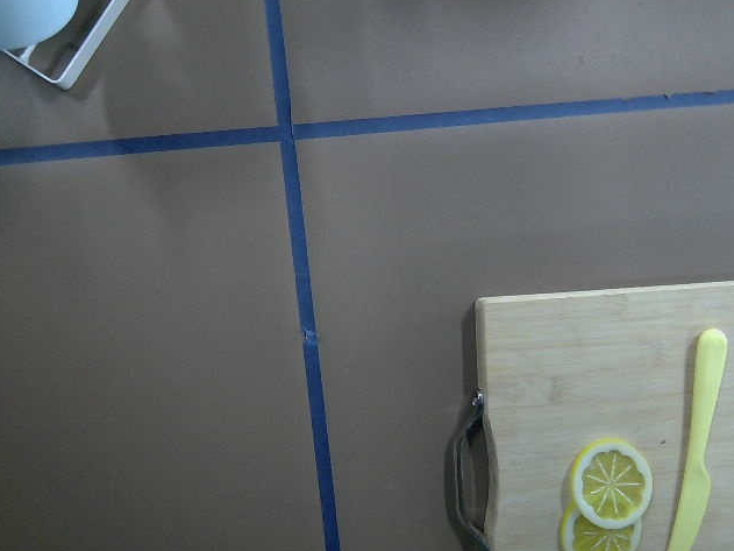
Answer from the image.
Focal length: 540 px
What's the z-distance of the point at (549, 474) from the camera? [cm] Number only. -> 36.4
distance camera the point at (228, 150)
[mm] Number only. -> 350
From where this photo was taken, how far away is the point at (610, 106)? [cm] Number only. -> 37.4
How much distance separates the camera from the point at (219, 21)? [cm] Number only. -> 34.6
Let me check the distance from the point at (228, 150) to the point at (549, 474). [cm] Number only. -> 30.2
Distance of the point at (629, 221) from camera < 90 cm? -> Yes.
